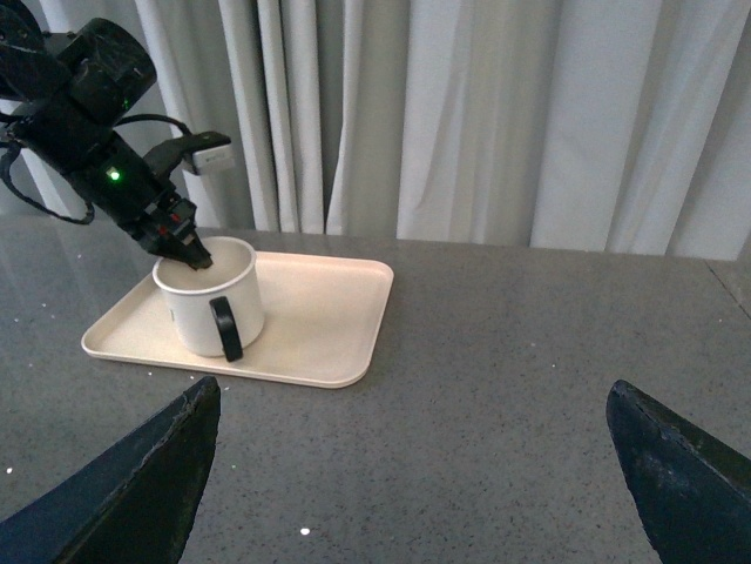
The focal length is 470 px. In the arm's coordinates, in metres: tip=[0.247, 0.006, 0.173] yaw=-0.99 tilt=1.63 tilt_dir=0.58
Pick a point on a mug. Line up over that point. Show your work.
Mug: pixel (205, 294)
Going straight down, the gripper lands: below the picture
Offset right in the picture ≈ -0.162 m
Offset up in the picture ≈ 0.286 m
Picture right, in the arm's axes = (cos(yaw), sin(yaw)) = (cos(-0.99), sin(-0.99)) = (0.549, -0.836)
Picture up, in the arm's axes = (-sin(yaw), cos(yaw)) = (0.836, 0.549)
Move = offset right * picture right + offset up * picture up = -0.162 * (0.549, -0.836) + 0.286 * (0.836, 0.549) = (0.150, 0.292) m
Target = tip + move = (0.247, 0.006) + (0.150, 0.292) = (0.397, 0.298) m
Distance to move = sqrt(0.150^2 + 0.292^2) = 0.328 m
Lined up before moving (within 0.02 m)? 0.328 >= 0.02, so no
